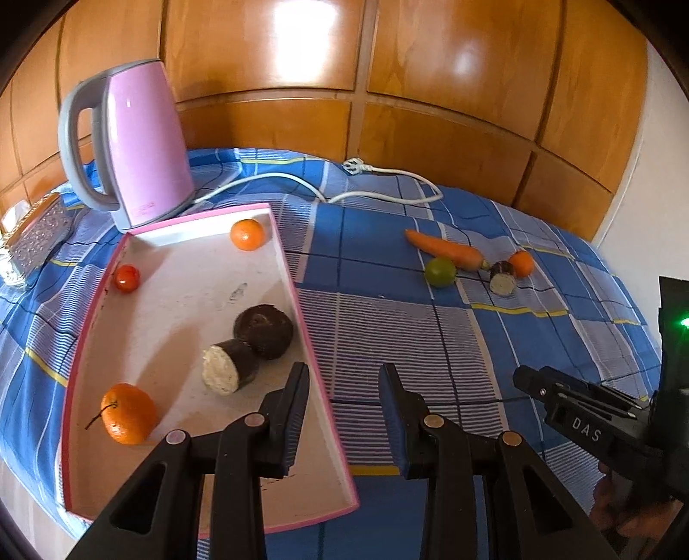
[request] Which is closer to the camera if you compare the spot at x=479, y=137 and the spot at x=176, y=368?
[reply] Closer: the spot at x=176, y=368
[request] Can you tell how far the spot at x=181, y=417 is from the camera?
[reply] The camera is 141 millimetres from the spot at x=181, y=417.
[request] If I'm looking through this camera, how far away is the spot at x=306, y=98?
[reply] Somewhere near 363 millimetres.
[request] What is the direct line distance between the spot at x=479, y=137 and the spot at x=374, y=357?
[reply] roughly 479 millimetres
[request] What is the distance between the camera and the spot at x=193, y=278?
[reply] Around 231 millimetres.
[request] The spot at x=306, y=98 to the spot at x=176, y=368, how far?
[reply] 454 millimetres
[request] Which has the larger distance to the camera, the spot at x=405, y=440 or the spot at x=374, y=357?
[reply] The spot at x=374, y=357 is farther.
